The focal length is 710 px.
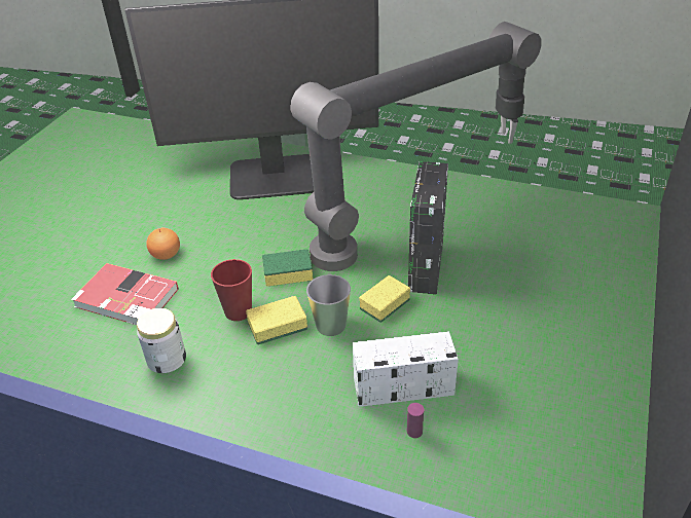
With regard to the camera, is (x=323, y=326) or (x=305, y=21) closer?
(x=323, y=326)

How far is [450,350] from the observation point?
1.210m

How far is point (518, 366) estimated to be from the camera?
4.281 ft

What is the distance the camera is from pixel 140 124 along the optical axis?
2.035 metres

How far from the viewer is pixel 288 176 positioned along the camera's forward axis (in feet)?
5.873

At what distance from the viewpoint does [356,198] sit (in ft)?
5.653

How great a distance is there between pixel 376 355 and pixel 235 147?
92.0 cm

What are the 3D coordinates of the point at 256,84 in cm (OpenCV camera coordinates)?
(-20.3, -39.9, 163.2)

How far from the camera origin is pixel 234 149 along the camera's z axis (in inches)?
75.41

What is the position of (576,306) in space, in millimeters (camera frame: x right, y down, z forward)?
(458, 95, 1417)

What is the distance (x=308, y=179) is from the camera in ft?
5.828

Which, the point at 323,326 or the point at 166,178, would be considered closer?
the point at 323,326

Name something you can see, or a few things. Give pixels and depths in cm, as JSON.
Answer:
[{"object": "sponge", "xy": [277, 320], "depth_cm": 136.7}, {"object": "jar", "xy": [160, 340], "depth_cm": 126.4}, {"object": "box", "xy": [427, 226], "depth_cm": 134.9}, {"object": "cup", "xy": [233, 294], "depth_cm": 136.0}]

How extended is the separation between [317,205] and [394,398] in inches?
16.99

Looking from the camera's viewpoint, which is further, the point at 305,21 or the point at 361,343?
the point at 305,21

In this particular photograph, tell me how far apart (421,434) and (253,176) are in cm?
86.2

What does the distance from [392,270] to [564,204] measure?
47.0cm

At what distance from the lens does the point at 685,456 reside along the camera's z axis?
878mm
